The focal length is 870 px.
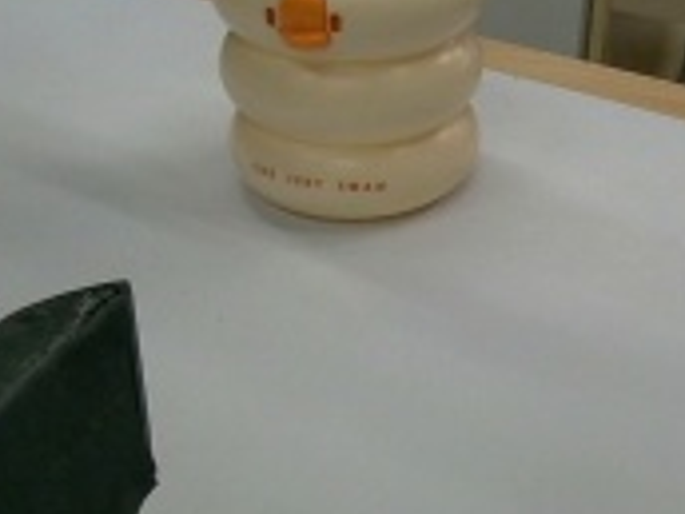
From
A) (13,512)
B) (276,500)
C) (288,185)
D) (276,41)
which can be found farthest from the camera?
(288,185)

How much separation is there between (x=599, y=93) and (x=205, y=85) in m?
0.219

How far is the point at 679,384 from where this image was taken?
0.838ft

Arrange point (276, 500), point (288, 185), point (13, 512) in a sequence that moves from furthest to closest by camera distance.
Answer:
point (288, 185) → point (276, 500) → point (13, 512)

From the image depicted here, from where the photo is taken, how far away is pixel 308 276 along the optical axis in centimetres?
31.4

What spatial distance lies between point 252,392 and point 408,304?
0.063 meters

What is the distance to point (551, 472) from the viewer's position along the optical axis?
0.231 m

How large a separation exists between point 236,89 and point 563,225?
0.135 metres

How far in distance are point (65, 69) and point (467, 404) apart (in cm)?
32.9

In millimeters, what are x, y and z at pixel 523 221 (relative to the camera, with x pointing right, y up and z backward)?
(73, 14, -340)

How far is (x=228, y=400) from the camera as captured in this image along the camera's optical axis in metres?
0.263

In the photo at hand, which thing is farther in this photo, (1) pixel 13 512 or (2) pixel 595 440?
(2) pixel 595 440

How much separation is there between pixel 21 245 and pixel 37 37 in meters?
0.229

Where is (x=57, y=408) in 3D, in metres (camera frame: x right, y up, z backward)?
(-0.024, -0.013, -0.079)

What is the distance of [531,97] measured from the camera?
1.440ft

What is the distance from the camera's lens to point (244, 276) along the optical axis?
316 mm

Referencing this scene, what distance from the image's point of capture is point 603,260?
1.029ft

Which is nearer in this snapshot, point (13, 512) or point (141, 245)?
point (13, 512)

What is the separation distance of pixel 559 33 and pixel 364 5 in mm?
1343

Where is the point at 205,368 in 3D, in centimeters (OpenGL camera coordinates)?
(-4.1, -3.4, -27.6)

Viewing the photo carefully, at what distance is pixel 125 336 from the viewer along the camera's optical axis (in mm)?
89

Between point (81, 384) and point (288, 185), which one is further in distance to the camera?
point (288, 185)

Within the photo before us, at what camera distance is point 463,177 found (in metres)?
0.349
